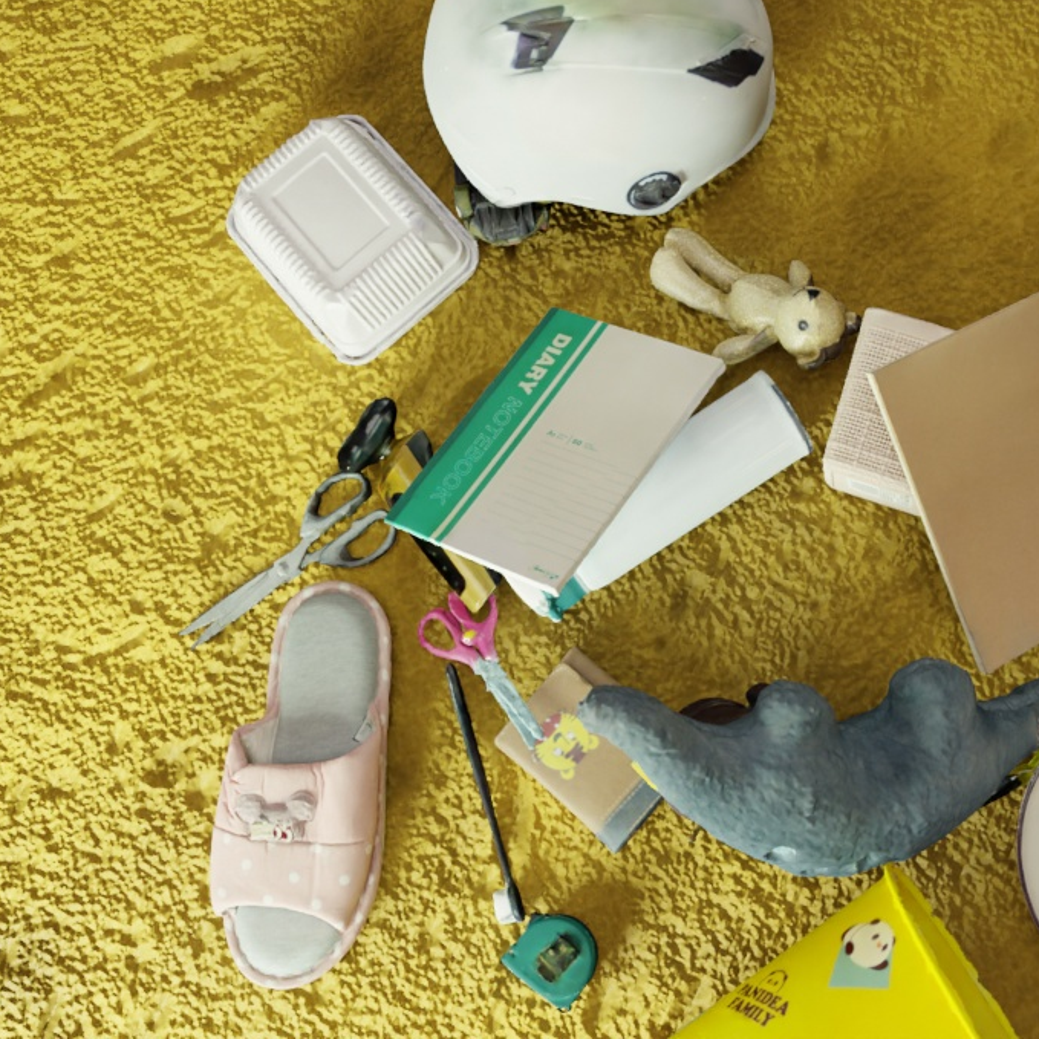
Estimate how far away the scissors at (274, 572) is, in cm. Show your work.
Edge pixels: (178, 633), (393, 525)
Physical size parallel to the image plane ≈ 17.2 cm
Size in pixels = sqrt((393 - 178)^2 + (633 - 525)^2) = 241 px
Focal length ≈ 1400 px
Depth = focal length * physical size / size in pixels = 1400 * 17.2 / 241 = 99.9 cm
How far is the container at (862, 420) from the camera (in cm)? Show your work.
Edge pixels: (899, 313), (867, 500)
Physical size parallel to the image plane ≈ 12.7 cm
Size in pixels = sqrt((899 - 867)^2 + (500 - 313)^2) = 190 px
Depth = focal length * physical size / size in pixels = 1400 * 12.7 / 190 = 93.6 cm
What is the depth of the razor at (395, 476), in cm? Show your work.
Edge pixels: (355, 425), (500, 581)
Physical size parallel to the image plane ≈ 14.9 cm
Size in pixels = sqrt((500 - 355)^2 + (581 - 425)^2) = 213 px
Depth = focal length * physical size / size in pixels = 1400 * 14.9 / 213 = 97.9 cm
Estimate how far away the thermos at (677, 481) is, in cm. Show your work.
Edge pixels: (515, 592), (792, 407)
Physical size parallel to the image plane ≈ 22.8 cm
Size in pixels = sqrt((792 - 515)^2 + (592 - 407)^2) = 333 px
Depth = focal length * physical size / size in pixels = 1400 * 22.8 / 333 = 95.9 cm
